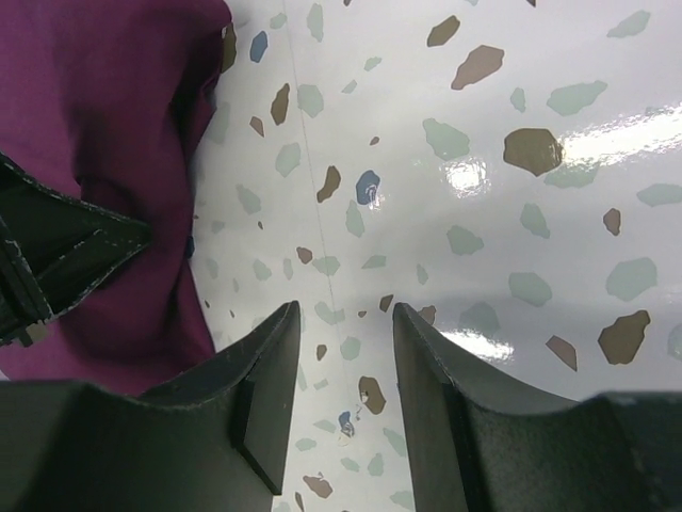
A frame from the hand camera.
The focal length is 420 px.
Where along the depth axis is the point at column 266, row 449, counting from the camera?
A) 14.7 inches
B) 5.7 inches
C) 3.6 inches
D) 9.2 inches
C)

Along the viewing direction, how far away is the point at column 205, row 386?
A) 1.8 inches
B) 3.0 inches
B)

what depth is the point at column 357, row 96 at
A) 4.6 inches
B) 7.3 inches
B)

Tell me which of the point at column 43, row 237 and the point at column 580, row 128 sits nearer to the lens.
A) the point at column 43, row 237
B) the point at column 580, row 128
B)

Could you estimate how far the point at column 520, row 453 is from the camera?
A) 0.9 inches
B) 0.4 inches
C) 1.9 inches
C)

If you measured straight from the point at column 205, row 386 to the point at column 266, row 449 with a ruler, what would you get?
1.0 inches.

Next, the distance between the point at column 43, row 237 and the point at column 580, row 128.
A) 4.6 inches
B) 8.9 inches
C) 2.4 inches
B)

